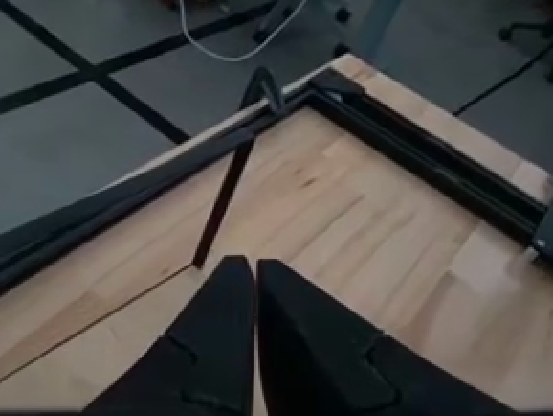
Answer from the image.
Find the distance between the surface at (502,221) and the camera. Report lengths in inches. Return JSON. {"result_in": 29}
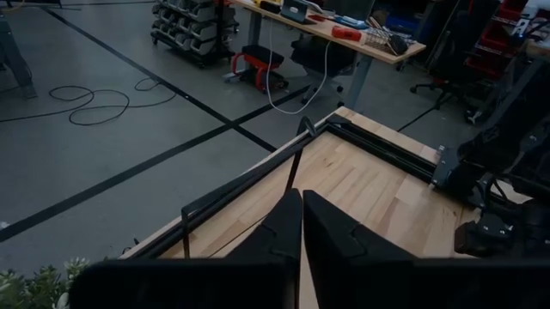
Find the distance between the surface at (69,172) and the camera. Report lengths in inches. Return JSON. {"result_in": 66}
